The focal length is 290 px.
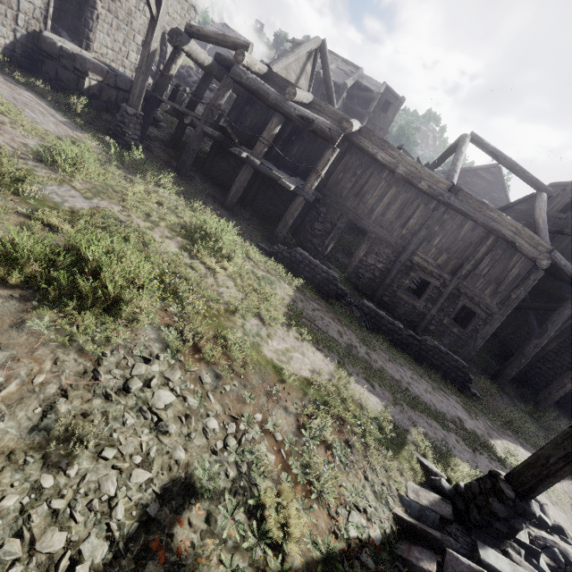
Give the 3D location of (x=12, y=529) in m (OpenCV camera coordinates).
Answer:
(-2.11, 1.88, 2.21)

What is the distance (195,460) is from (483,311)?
532 inches

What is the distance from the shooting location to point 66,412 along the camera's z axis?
3000mm

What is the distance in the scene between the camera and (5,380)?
2.91 m

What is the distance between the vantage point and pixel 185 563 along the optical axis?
103 inches

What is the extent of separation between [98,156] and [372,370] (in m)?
9.48

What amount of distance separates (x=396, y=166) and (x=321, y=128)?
3822mm

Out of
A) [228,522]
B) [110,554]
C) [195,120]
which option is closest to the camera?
[110,554]

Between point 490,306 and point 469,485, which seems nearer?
point 469,485

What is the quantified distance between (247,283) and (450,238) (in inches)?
372

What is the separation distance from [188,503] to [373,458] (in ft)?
11.0

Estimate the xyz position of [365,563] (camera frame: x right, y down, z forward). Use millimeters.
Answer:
(991, 3438, 3543)

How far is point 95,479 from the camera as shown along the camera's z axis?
2.72 m

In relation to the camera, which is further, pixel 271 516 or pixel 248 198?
pixel 248 198

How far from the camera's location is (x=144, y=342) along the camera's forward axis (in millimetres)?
4238

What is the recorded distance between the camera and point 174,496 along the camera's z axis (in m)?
2.97

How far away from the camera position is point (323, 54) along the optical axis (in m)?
15.3

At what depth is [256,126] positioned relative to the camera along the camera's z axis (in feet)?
41.0

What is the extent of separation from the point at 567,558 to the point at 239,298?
25.8ft

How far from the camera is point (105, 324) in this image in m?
4.02

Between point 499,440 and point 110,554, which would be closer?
point 110,554

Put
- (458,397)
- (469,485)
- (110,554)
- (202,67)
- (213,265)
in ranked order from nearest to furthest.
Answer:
1. (110,554)
2. (469,485)
3. (213,265)
4. (458,397)
5. (202,67)

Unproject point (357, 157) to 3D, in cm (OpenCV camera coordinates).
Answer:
(302, -538, 1199)
